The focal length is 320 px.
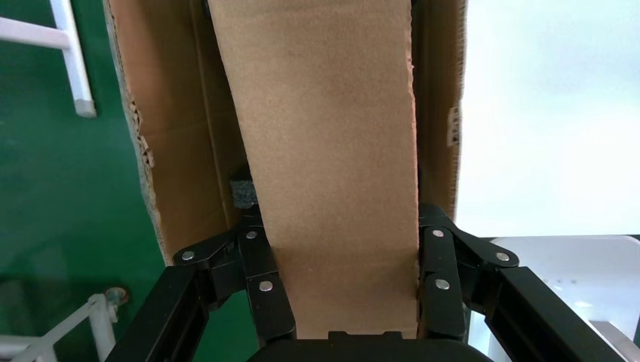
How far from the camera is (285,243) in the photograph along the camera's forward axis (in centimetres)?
11.7
